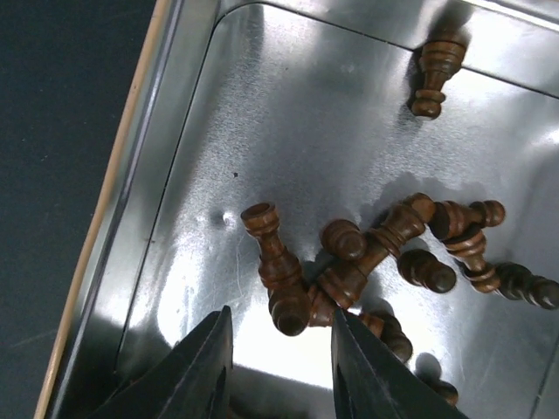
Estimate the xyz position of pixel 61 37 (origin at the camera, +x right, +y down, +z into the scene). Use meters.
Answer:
(-0.094, -0.075, 0.146)

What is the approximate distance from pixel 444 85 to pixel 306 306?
109 millimetres

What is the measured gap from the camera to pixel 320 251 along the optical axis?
148mm

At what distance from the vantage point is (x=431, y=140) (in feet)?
0.48

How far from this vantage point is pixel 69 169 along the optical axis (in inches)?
5.83

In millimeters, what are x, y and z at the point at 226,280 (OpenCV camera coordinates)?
(-23, 30, 148)

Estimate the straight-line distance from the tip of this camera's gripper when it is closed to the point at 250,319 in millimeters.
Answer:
57

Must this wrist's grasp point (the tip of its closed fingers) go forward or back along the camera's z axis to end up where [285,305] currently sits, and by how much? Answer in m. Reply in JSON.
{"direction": "forward", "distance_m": 0.030}

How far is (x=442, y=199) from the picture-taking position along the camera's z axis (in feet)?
0.48

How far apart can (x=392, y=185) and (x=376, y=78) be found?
4.6 cm

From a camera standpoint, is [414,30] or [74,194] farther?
[74,194]

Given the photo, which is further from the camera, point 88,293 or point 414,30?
point 414,30

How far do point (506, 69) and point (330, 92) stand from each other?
70 mm

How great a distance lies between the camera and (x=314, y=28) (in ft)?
0.47

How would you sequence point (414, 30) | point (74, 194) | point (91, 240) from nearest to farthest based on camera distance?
point (91, 240) → point (414, 30) → point (74, 194)

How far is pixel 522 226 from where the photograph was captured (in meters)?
0.15

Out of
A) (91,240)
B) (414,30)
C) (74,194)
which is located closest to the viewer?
(91,240)

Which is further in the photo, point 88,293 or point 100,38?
point 100,38

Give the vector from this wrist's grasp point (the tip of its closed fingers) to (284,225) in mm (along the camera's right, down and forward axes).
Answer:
(1, -27, 51)

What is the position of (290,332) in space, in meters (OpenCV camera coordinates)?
(0.003, 0.044, 0.124)

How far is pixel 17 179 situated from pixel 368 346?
160 mm

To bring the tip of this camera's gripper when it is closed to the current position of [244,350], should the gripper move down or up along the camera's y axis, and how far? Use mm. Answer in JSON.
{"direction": "down", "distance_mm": 28}

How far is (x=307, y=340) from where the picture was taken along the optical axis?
0.491 feet

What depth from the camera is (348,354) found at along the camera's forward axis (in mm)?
78

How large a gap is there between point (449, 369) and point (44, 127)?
0.21 m

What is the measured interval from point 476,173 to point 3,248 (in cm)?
21.0

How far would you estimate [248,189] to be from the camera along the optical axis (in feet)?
0.48
